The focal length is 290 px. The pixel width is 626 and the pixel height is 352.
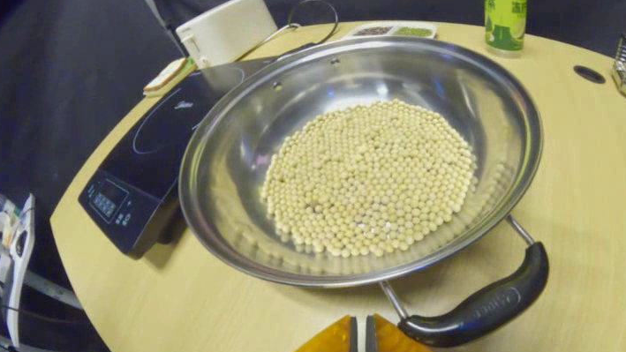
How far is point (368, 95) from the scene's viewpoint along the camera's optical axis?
29.9 centimetres

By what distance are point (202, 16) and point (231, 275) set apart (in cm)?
58.2

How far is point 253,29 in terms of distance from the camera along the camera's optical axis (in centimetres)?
59.9

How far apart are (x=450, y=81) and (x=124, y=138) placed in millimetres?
486

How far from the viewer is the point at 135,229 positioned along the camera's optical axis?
243mm

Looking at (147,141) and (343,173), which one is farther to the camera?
(147,141)

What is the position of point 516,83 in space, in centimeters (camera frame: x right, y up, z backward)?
(15.4, 9.1, -17.2)

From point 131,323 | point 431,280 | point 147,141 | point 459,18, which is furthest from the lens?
point 459,18

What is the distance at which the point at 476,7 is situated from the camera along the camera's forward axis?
47.5cm

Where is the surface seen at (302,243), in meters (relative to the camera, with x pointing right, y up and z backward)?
(-0.009, -0.060, -0.217)

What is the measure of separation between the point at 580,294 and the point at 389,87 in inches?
11.19

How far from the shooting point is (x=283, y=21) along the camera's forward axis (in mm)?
684

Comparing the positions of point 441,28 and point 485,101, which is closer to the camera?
point 485,101

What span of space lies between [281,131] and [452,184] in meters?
0.187

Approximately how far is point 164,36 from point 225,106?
88.7 cm

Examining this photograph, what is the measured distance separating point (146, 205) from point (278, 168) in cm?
14.9

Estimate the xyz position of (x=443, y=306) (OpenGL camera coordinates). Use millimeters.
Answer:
(86, -99, -157)

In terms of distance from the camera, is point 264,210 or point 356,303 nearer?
point 356,303

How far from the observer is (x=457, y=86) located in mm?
235

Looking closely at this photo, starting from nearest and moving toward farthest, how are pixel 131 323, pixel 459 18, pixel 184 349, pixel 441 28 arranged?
pixel 184 349, pixel 131 323, pixel 441 28, pixel 459 18

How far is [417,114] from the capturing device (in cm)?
27.0

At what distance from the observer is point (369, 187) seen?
0.763ft

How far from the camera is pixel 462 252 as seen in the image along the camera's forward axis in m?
0.177
